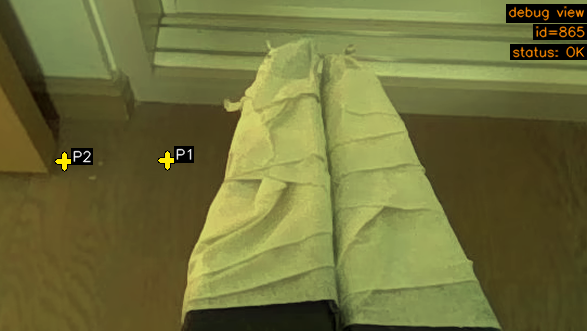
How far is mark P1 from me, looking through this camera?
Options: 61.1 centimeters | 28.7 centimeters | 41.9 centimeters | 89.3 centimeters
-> 89.3 centimeters
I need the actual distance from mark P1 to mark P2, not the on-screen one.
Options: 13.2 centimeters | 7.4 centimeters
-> 13.2 centimeters
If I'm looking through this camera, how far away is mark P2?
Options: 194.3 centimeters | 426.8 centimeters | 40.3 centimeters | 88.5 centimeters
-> 88.5 centimeters
